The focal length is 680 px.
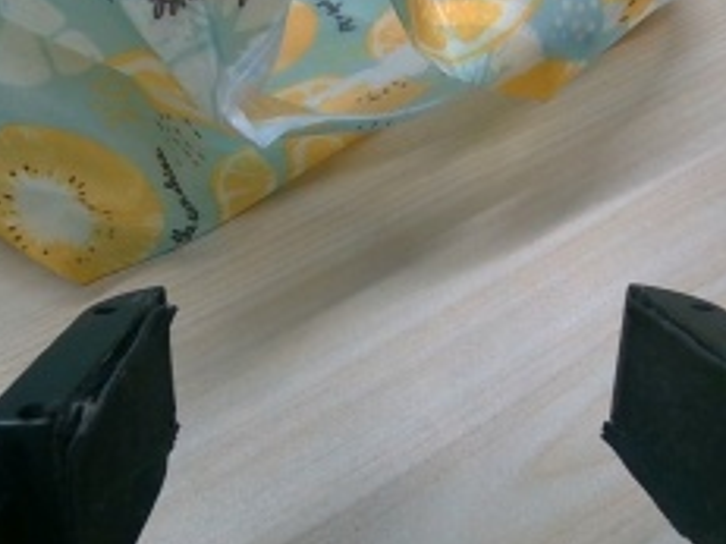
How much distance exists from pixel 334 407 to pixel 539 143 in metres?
0.100

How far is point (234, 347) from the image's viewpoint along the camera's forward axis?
0.525ft

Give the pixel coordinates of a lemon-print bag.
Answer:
(67, 45)

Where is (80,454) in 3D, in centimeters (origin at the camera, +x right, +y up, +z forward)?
(-2.8, -1.8, 6.6)

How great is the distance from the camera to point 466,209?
7.25 inches

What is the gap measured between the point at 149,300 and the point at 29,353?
0.267ft

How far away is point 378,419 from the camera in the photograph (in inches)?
5.90

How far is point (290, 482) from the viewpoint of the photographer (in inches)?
5.58

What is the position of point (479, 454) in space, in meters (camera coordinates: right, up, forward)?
(0.025, -0.039, 0.146)

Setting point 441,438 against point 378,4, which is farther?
point 378,4

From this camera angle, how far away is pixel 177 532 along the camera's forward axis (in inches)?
5.34

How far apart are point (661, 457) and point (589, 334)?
75 millimetres

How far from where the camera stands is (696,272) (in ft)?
0.567

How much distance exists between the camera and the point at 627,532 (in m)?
0.137

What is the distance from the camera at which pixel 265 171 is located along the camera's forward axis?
0.171 metres

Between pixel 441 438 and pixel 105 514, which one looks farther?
pixel 441 438

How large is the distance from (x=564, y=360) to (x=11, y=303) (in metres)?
0.135

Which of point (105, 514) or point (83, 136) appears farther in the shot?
point (83, 136)
